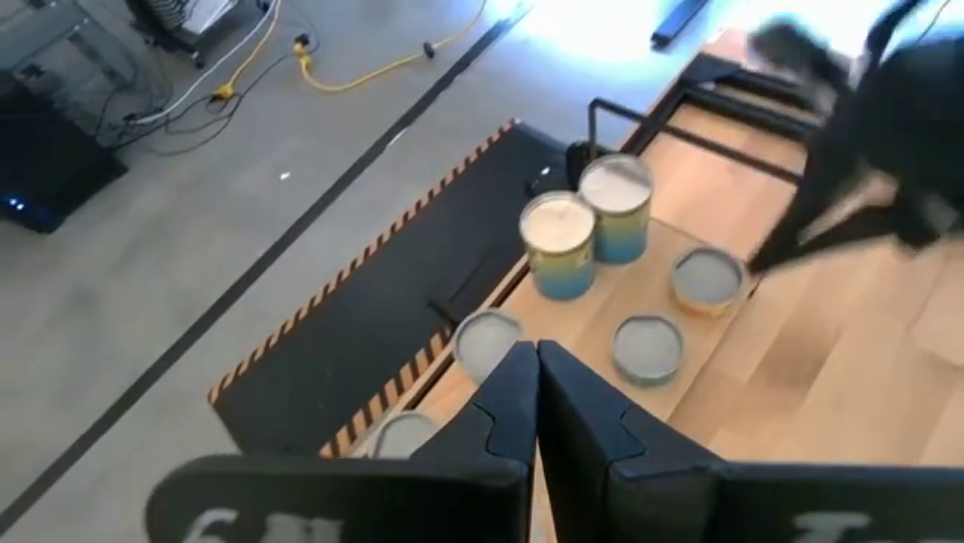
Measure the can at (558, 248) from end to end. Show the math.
True size ≈ 11.2 cm
Opposite edges: (558, 192), (558, 299)
Size in the image = 299 - 192 = 107 px
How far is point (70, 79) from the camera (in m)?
2.39
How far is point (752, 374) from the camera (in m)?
0.48
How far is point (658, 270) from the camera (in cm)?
50.9
